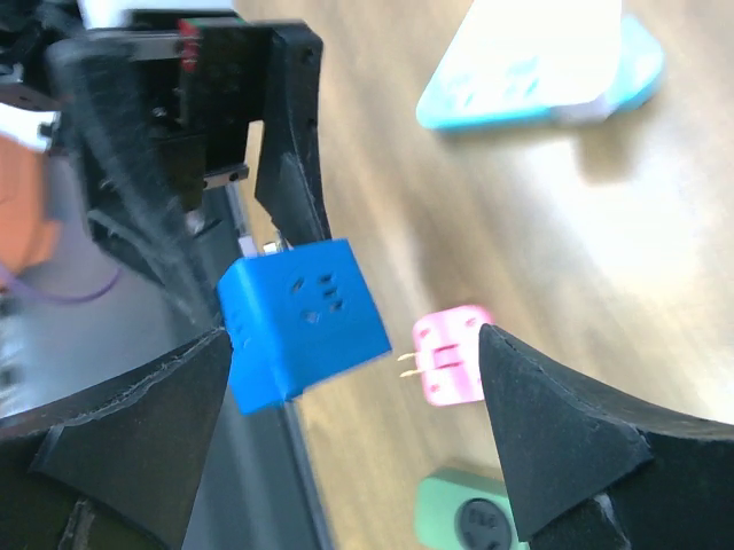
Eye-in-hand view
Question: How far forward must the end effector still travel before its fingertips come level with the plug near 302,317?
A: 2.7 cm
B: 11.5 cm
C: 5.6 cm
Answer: A

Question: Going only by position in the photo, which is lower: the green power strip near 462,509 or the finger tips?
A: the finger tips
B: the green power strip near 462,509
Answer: B

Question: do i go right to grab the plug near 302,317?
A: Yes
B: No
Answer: B

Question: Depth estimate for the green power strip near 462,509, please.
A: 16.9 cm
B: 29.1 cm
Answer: B

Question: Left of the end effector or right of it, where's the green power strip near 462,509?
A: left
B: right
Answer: B

